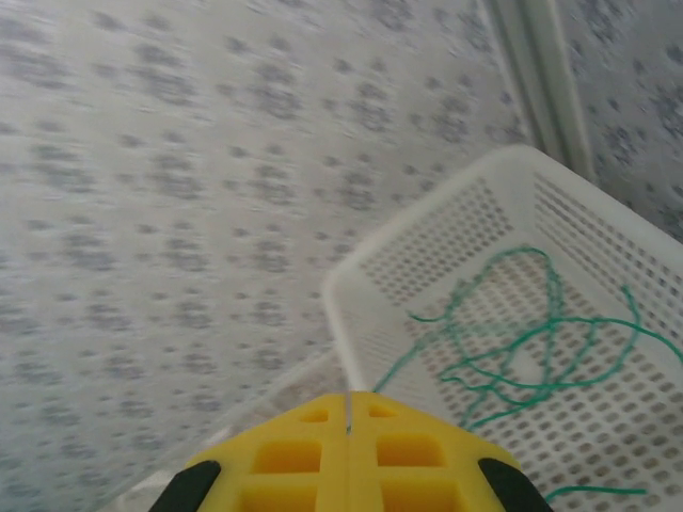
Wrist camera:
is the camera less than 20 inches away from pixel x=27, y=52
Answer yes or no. yes
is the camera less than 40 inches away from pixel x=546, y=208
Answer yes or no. yes
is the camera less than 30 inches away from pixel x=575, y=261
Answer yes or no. yes
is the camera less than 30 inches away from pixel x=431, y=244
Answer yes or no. yes
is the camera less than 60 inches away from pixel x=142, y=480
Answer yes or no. yes
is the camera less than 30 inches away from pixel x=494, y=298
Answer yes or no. yes
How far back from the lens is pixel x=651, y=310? about 13.0 inches
